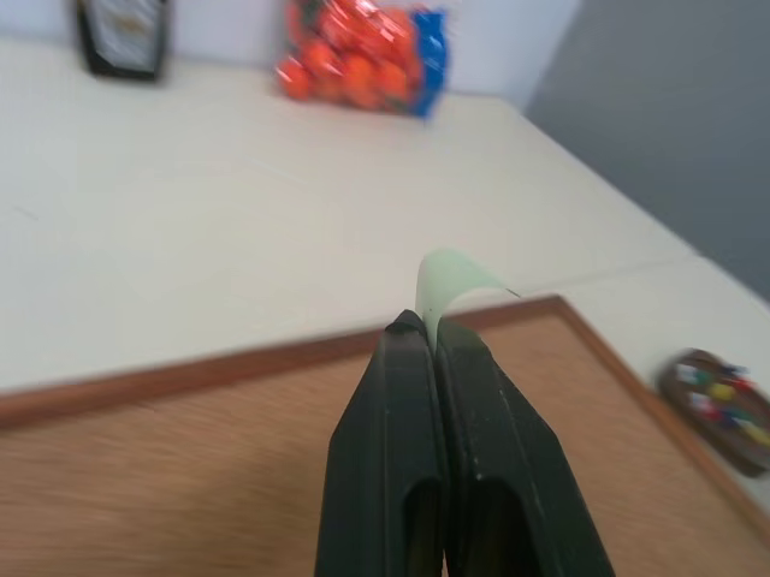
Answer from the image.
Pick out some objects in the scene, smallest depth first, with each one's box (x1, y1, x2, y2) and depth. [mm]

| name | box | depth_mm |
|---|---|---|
| framed cork board | [0, 297, 770, 577] | 196 |
| wooden bowl | [658, 350, 770, 477] | 304 |
| colorful push pin | [739, 420, 770, 447] | 320 |
| colorful push pin | [719, 409, 739, 429] | 323 |
| colorful push pin | [709, 382, 735, 401] | 342 |
| colorful push pin | [676, 363, 699, 385] | 347 |
| colorful push pin | [733, 377, 754, 392] | 356 |
| colorful push pin | [721, 364, 745, 379] | 365 |
| black bottle | [76, 0, 170, 82] | 414 |
| bag of red tomatoes | [277, 0, 448, 118] | 520 |

